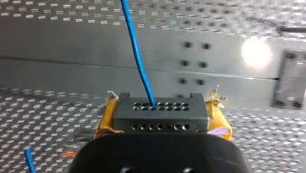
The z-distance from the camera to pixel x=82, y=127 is 45.3 centimetres.
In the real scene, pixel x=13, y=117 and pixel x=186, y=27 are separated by 34.0 centimetres, point to point.
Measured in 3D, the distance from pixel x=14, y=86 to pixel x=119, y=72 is 18.4 centimetres.
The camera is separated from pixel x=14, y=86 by 44.1 centimetres.
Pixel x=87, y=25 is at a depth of 41.3 centimetres.
